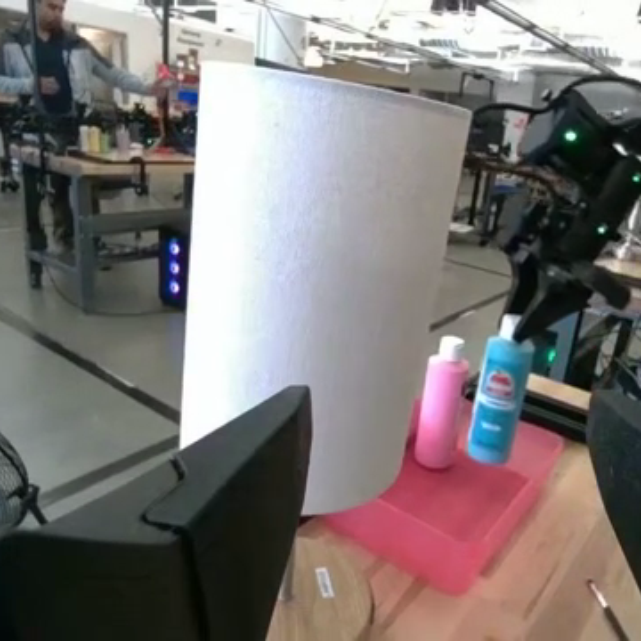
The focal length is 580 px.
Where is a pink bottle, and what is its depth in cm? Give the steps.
Location: (435, 446)
Opposite edges: (432, 467), (451, 336)
Size in pixels = sqrt((451 - 432)^2 + (467 - 336)^2) = 132 px
True size ≈ 16.6 cm
Distance from the camera = focal length * true size / size in pixels = 580 * 16.6 / 132 = 72.9 cm
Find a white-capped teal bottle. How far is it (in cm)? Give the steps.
Location: (497, 406)
Opposite edges: (486, 461), (517, 315)
Size in pixels = sqrt((517 - 486)^2 + (461 - 315)^2) = 149 px
True size ≈ 16.6 cm
Distance from the camera = focal length * true size / size in pixels = 580 * 16.6 / 149 = 64.6 cm
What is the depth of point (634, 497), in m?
0.089
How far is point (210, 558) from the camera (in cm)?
6.4
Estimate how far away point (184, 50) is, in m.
5.123
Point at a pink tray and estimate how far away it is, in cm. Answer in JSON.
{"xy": [403, 527], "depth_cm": 53.1}
